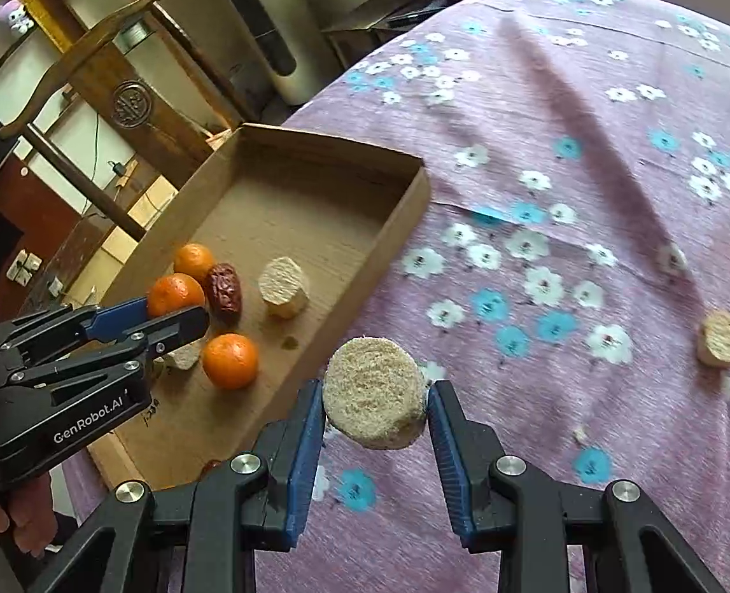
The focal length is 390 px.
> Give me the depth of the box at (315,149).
12.0 inches.
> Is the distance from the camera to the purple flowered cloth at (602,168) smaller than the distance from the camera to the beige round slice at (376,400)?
No.
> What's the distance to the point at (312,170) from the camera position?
12.7 inches.
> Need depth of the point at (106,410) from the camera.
4.7 inches.
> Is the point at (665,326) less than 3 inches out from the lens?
No.
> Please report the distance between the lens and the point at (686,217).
7.5 inches.
